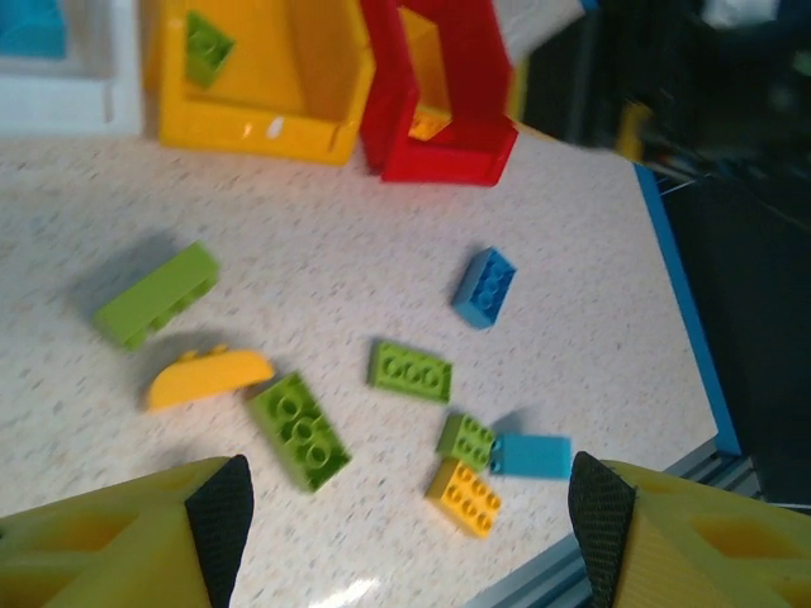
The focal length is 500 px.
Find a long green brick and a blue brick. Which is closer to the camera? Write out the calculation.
Long green brick: at (186, 278), depth ≈ 25.6 cm
Blue brick: at (479, 297), depth ≈ 39.2 cm
Depths: 25.6 < 39.2
Closer to the camera: long green brick
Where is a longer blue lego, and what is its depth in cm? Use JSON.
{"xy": [32, 24], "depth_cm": 24.7}
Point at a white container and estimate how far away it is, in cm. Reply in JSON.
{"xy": [85, 94], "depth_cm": 24.1}
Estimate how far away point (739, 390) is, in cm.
63.6
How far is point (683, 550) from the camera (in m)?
0.06
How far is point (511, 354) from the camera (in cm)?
42.7
